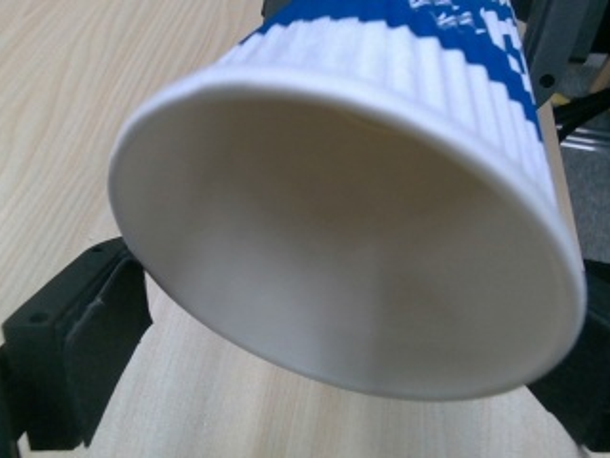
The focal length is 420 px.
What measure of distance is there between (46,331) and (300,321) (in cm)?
5.6

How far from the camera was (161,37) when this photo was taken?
330mm

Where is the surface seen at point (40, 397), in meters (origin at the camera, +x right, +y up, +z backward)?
(-0.043, -0.028, -0.064)

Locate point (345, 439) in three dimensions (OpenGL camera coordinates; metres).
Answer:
(0.018, -0.095, -0.188)

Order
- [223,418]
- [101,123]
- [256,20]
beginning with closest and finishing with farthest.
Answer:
[223,418], [101,123], [256,20]

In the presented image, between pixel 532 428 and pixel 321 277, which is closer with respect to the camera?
pixel 321 277

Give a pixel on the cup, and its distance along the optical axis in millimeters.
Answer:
[342,237], 107 millimeters

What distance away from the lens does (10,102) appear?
275mm

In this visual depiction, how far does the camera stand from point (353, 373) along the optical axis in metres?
0.093

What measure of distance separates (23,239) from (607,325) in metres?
0.257

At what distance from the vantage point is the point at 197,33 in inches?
13.28

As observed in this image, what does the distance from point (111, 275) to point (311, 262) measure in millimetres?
49

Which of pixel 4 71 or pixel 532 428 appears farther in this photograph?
pixel 4 71

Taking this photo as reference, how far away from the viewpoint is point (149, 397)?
0.615 ft

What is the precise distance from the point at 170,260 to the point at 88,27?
0.334 m

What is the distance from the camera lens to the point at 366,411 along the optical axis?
0.196 m

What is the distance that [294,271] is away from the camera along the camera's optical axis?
0.106 m

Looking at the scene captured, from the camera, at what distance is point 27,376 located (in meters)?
0.062
